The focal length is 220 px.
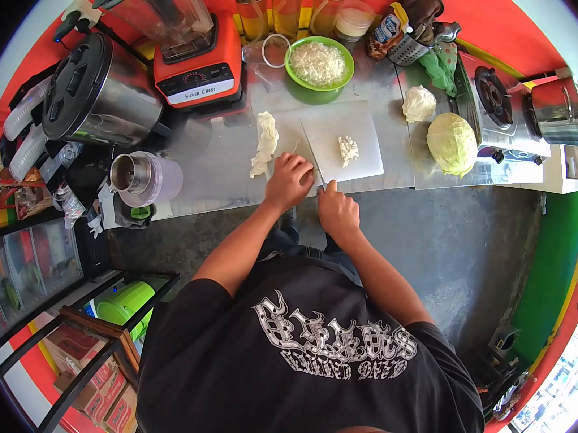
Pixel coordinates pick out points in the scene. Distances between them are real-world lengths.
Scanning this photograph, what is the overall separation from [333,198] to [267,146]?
0.20 metres

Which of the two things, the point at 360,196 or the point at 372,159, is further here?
the point at 360,196

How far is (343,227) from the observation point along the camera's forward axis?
45.2 cm

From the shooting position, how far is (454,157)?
0.44m

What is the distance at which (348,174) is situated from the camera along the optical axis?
1.772ft

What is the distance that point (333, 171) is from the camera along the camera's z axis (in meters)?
0.54

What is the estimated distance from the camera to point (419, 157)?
57.6 cm

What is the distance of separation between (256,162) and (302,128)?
14.1cm

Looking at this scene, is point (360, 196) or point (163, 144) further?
point (360, 196)

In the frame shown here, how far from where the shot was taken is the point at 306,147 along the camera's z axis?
0.52 m

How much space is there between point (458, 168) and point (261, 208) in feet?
1.71

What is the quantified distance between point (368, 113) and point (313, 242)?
0.96 metres

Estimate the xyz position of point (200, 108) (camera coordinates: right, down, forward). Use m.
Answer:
(-0.246, -0.297, 0.524)

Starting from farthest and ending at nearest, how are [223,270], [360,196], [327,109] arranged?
[360,196], [327,109], [223,270]

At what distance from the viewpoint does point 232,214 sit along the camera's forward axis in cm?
135.9

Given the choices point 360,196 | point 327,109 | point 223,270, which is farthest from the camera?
point 360,196

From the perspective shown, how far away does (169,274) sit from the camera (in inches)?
56.63

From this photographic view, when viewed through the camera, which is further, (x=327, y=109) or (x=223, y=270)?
(x=327, y=109)

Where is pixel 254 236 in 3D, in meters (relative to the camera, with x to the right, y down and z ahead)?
(-0.070, 0.041, 0.444)

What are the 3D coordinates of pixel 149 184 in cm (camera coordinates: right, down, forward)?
(-29.7, -6.8, 40.0)

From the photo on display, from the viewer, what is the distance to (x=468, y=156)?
0.43 meters

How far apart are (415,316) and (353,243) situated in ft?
0.66

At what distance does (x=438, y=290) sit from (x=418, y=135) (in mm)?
1513
